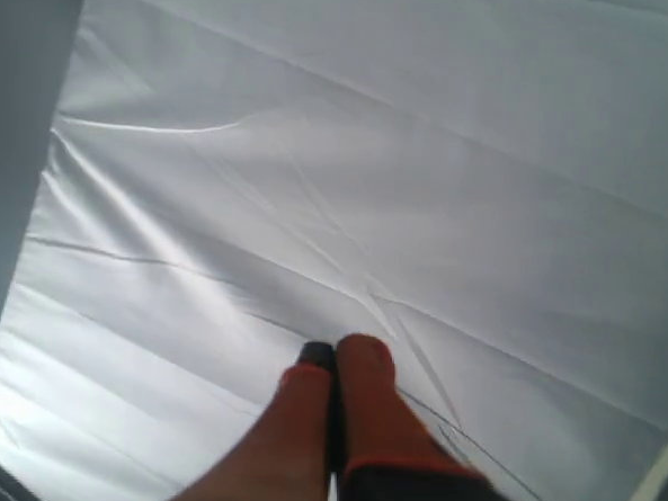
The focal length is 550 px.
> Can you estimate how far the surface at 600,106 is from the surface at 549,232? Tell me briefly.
The real-world distance between the surface at 549,232 and the surface at 600,106 is approximately 16.1 cm.
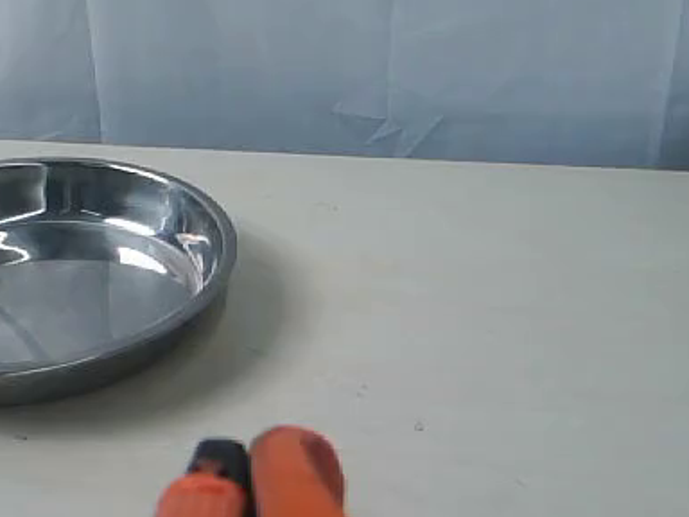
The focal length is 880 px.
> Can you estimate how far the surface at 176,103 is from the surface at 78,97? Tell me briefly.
The real-world distance between the surface at 78,97 and the surface at 176,103 is approximately 8.6 cm.
